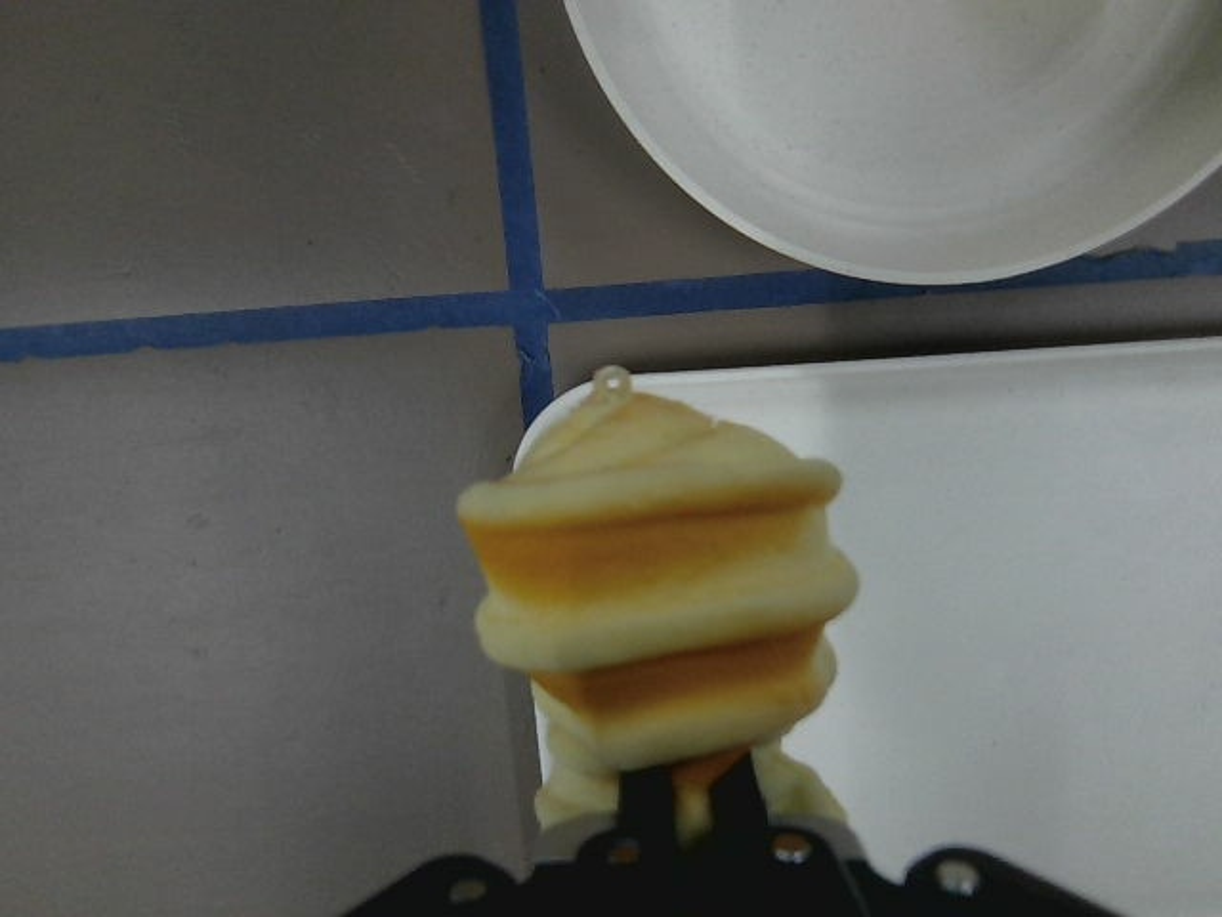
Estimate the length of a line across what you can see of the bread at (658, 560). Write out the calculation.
Real size ≈ 7.0 cm
Edge pixels: (637, 393), (694, 830)
Apparent size = √((694 - 637)² + (830 - 393)²) = 441 px
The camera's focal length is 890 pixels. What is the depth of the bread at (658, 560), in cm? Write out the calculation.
Distance = focal length · real size / apparent size = 890 · 7.0 / 441 = 14.1 cm
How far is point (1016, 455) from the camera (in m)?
0.269
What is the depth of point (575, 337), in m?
0.263
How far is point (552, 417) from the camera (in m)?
0.255
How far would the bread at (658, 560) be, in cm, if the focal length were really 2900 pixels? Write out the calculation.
Distance = focal length · real size / apparent size = 2900 · 7.0 / 441 = 46.0 cm
